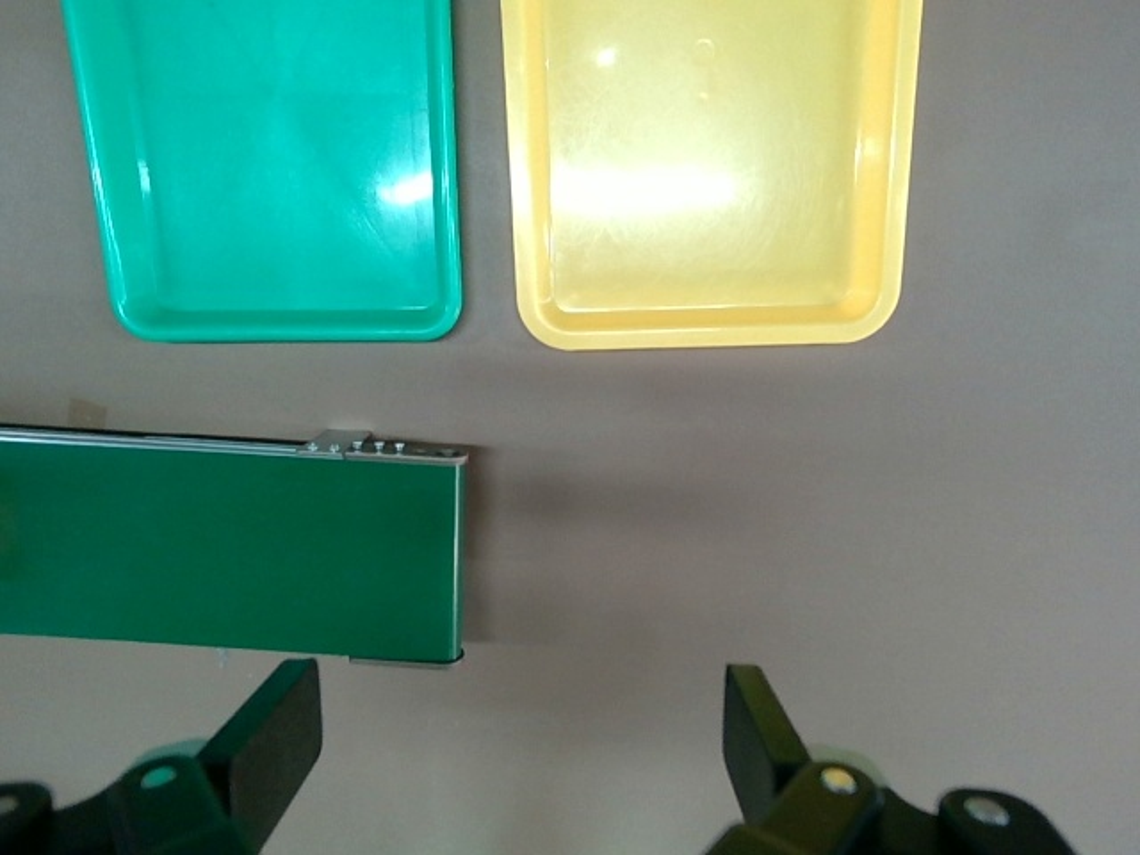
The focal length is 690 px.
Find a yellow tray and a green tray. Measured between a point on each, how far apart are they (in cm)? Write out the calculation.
Yellow tray: pixel (709, 150), depth ~ 47.7 cm
Green tray: pixel (271, 138), depth ~ 48.4 cm
Offset in the image plane ~ 30.8 cm
Depth offset = 48.4 - 47.7 = 0.7 cm
Straight-line distance = sqrt(offset in the image plane**2 + depth offset**2) = sqrt(30.8**2 + 0.7**2) = 30.8 cm
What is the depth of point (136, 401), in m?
0.531
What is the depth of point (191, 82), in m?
0.476
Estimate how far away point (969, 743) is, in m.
0.586
